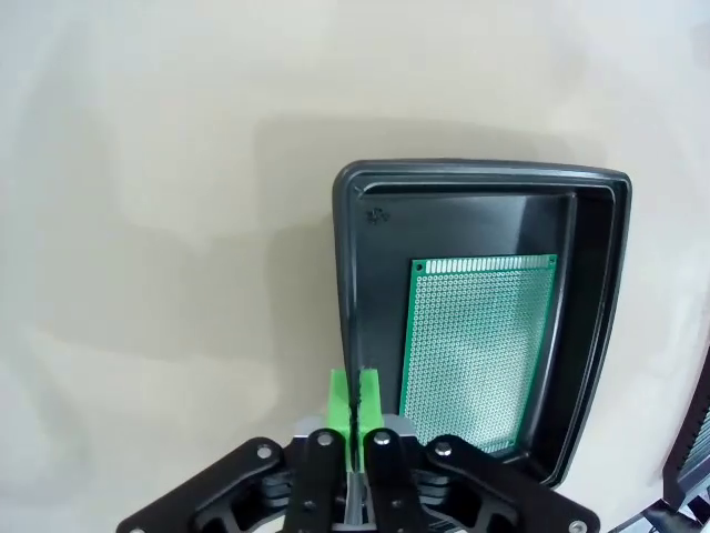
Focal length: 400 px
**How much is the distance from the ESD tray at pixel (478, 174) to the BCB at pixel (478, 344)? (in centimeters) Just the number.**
8.7

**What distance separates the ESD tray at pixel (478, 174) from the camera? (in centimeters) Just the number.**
12.6

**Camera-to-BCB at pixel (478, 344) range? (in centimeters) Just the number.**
17.9

